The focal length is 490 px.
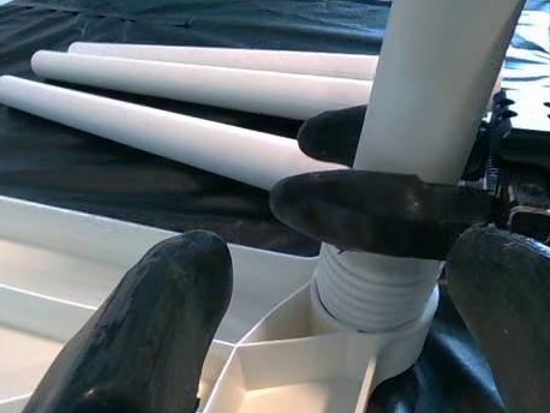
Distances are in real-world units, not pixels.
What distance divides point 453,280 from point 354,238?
5.3 cm

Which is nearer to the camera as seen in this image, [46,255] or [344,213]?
[344,213]

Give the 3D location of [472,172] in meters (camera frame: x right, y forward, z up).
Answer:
(0.070, 0.167, 0.012)

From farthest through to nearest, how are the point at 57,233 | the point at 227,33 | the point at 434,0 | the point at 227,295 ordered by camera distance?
1. the point at 227,33
2. the point at 57,233
3. the point at 434,0
4. the point at 227,295

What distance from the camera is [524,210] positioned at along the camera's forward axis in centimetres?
13.8

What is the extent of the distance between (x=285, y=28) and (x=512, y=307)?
549mm

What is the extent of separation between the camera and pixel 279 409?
19.8 centimetres

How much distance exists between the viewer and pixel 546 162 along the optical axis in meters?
0.14

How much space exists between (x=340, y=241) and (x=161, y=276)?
87mm

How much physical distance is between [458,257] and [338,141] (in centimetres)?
8.9

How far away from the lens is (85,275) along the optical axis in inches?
10.76

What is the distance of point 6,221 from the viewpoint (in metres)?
0.30

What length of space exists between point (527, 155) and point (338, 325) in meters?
0.10

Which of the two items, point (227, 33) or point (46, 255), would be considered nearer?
point (46, 255)

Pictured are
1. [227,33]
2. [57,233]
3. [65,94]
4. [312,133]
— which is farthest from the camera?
[227,33]

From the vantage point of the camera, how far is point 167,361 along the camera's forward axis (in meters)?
0.07

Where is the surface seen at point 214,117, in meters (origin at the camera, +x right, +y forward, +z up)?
(-0.052, 0.427, 0.078)

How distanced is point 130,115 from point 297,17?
302mm

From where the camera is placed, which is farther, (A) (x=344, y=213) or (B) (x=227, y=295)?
(A) (x=344, y=213)

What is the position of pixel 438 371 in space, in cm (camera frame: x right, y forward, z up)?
(7.6, 21.7, -7.6)

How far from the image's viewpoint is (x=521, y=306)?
73mm

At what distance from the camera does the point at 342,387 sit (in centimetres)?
20.4

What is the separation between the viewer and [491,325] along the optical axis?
0.273ft
